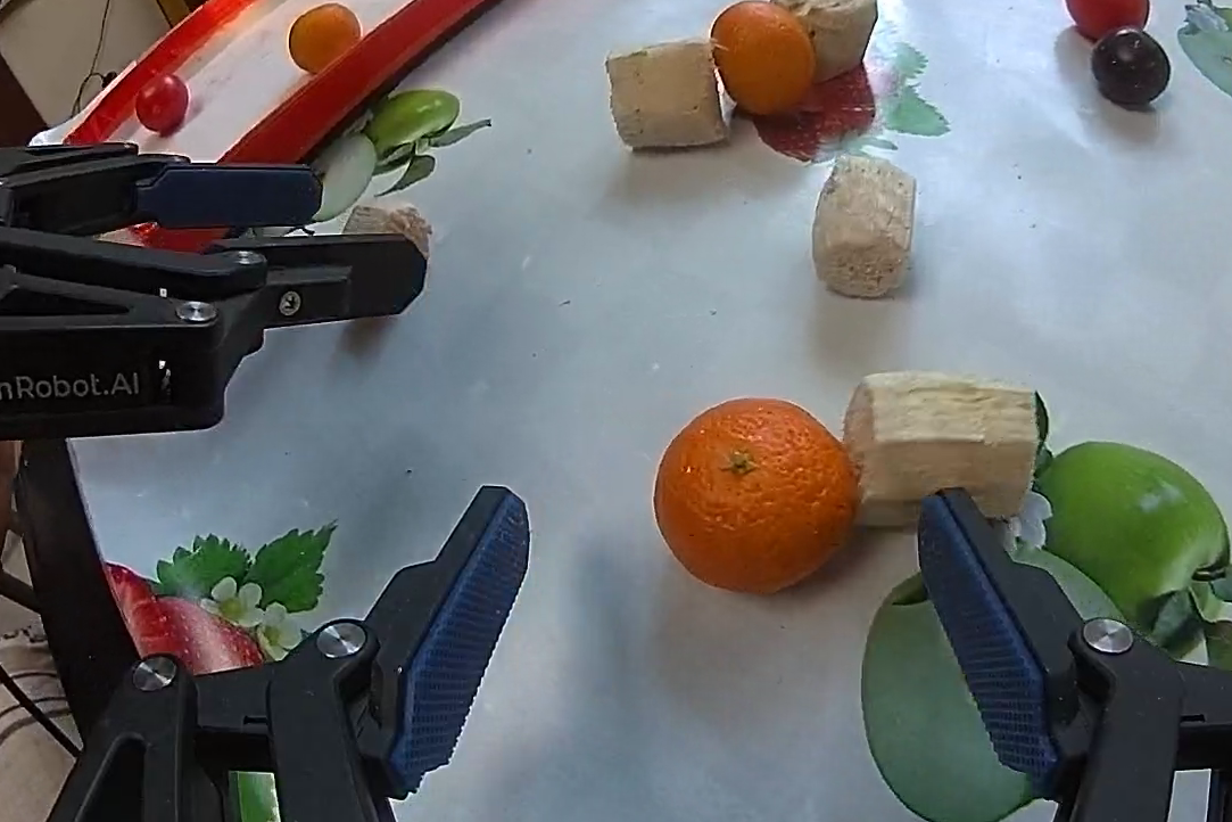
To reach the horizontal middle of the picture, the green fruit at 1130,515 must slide left.
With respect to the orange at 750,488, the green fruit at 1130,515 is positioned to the right in the frame.
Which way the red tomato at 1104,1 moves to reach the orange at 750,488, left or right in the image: left.
